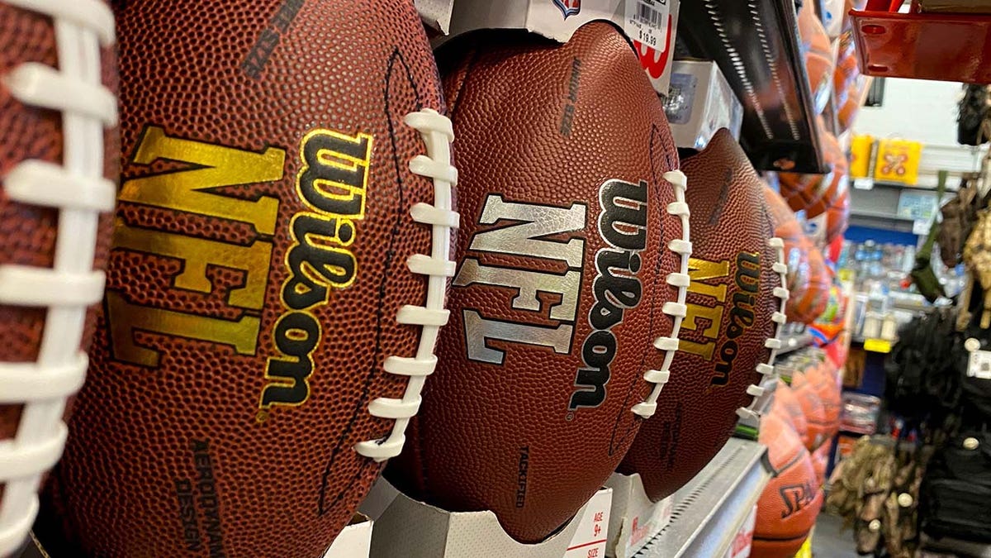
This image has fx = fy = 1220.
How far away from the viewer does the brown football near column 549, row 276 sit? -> That's 62.3 centimeters.
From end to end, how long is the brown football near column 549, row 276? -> close to 27.0 centimeters
